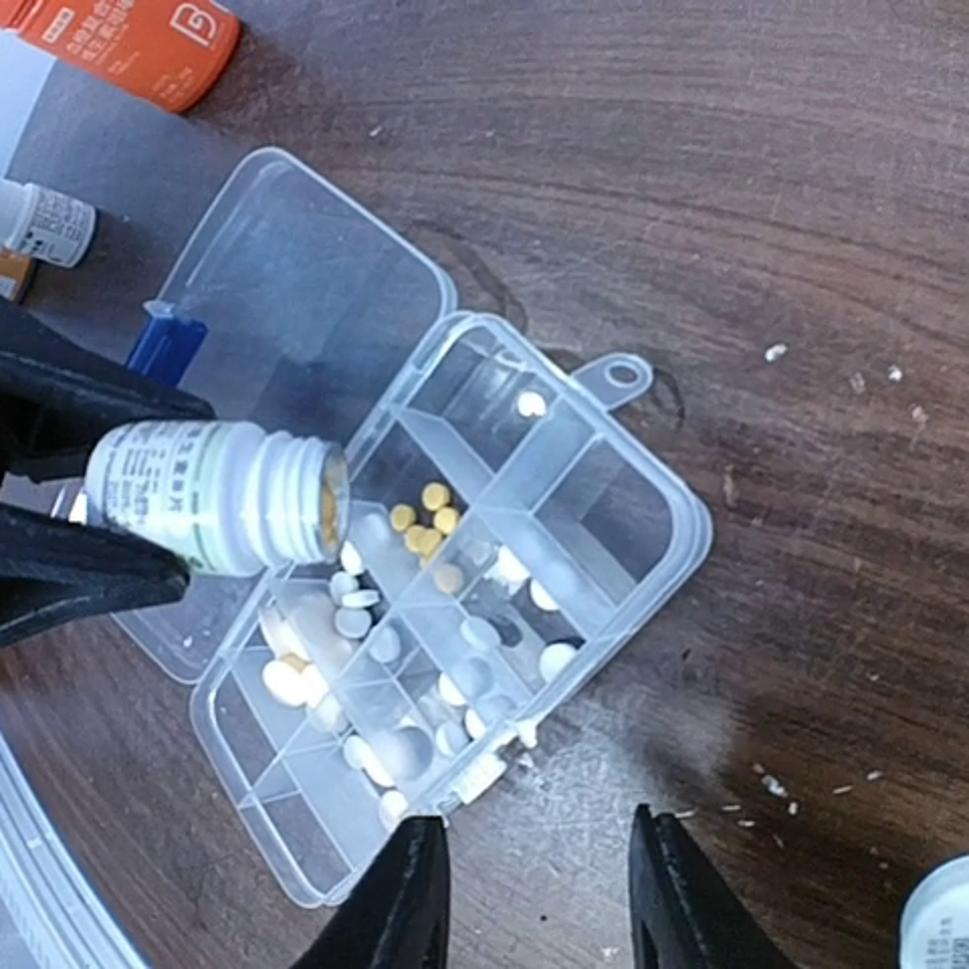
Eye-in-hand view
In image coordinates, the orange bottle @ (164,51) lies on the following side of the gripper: left.
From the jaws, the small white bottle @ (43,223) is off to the left as seen in the photo.
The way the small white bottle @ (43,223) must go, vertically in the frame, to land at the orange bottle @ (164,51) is up.
